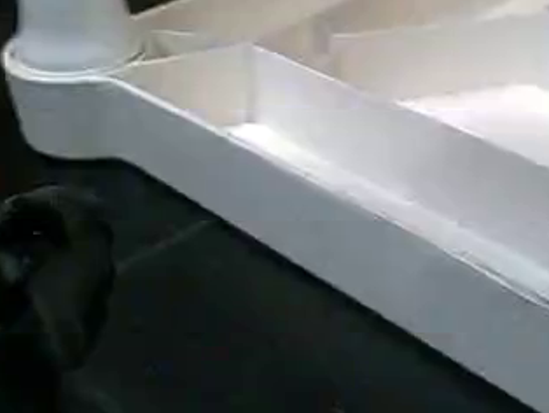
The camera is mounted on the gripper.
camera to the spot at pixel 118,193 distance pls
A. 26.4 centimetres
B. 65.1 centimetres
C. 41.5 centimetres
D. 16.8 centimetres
A. 26.4 centimetres
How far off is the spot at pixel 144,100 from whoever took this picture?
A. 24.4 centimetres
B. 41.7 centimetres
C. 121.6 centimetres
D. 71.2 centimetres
A. 24.4 centimetres
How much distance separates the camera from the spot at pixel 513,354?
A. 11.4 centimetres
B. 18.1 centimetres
B. 18.1 centimetres
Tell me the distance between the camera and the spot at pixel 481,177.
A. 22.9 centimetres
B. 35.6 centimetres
A. 22.9 centimetres
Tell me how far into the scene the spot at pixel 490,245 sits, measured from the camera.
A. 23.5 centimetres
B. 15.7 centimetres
A. 23.5 centimetres
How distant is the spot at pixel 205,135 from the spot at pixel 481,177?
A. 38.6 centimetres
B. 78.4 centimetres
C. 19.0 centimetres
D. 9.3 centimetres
D. 9.3 centimetres
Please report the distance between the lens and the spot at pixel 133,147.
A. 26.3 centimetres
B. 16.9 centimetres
A. 26.3 centimetres
